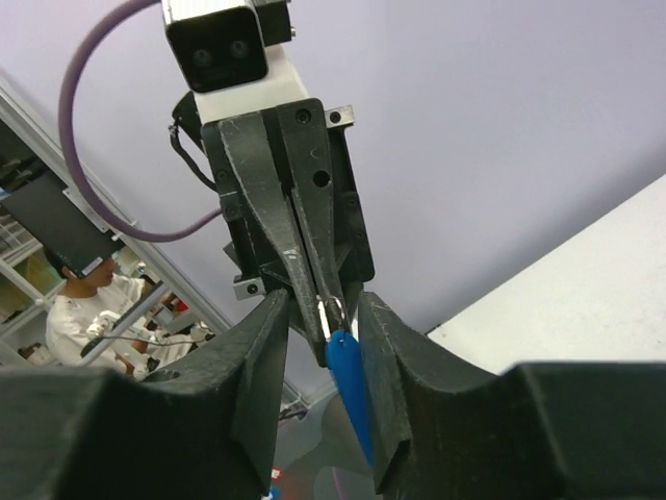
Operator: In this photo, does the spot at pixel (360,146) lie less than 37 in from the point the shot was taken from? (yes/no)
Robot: yes
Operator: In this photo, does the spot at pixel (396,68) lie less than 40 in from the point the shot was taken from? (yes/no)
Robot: yes
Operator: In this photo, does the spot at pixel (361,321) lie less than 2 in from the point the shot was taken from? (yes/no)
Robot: no
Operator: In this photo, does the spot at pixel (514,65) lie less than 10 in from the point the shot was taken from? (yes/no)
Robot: no
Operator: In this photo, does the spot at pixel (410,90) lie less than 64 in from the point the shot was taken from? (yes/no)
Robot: yes
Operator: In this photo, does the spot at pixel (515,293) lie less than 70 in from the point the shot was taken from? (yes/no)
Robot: yes
